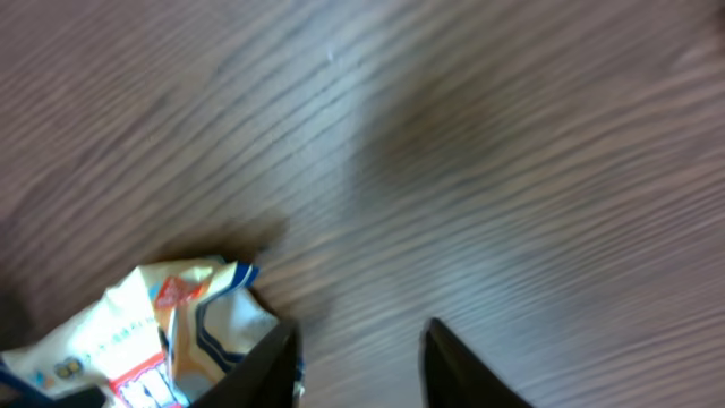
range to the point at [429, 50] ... 19.1 cm
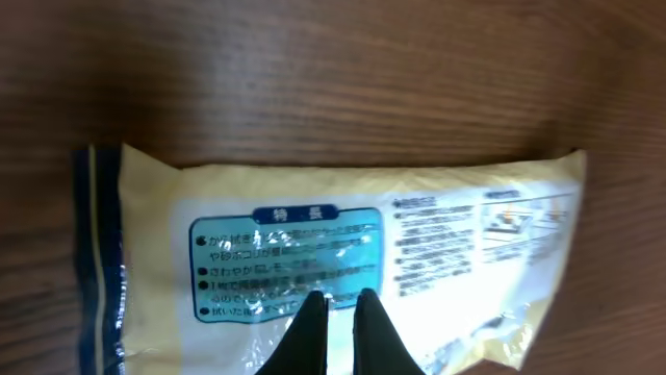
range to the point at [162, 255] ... 10.7 cm
